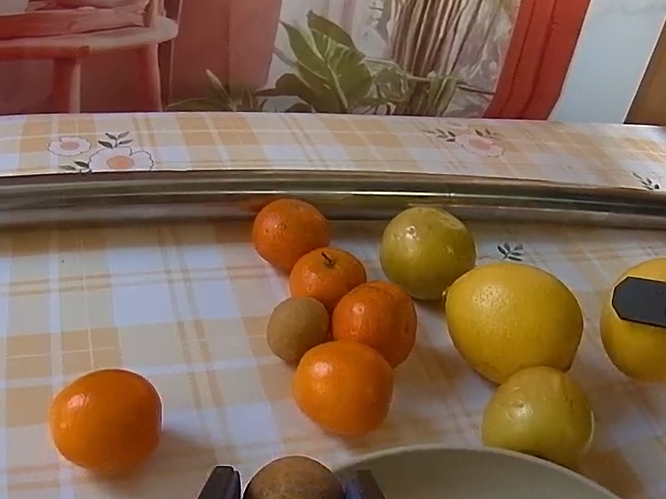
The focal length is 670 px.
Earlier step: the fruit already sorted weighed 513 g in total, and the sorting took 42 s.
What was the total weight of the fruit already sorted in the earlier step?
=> The fruit already sorted weighed 513 g in total.
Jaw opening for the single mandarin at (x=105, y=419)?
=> About 3.9 cm across.
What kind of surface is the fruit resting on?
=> A checked, floral-patterned tablecloth
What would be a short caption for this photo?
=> Assorted citrus-like fruit near a gripper
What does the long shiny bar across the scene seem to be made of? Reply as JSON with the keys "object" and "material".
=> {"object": "long shiny bar", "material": "metal"}
